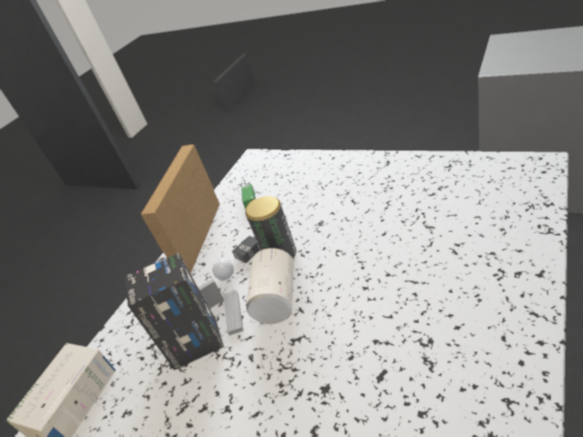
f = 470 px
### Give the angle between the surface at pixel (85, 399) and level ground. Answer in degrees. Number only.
90

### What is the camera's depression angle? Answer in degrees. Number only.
37

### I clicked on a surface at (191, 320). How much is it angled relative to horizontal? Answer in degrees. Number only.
90

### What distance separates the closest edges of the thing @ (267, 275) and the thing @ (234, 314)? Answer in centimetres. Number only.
2.4

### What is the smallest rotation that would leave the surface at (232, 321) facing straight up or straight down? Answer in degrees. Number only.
0

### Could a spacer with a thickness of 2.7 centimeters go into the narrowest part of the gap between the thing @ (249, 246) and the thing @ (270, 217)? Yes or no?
No

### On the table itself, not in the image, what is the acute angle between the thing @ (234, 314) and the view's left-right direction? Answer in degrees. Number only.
79

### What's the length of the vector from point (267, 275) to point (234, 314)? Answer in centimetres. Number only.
10.0

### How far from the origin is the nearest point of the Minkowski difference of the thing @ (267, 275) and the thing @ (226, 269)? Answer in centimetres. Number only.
5.2

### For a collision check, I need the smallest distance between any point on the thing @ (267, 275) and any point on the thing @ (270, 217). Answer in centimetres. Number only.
2.2

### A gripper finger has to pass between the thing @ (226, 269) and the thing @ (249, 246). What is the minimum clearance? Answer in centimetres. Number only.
2.3

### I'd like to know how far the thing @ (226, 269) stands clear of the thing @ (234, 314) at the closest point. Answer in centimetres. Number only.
3.4

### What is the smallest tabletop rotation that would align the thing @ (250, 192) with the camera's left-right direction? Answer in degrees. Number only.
82

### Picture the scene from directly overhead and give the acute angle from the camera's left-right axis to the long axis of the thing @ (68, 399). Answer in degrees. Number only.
70

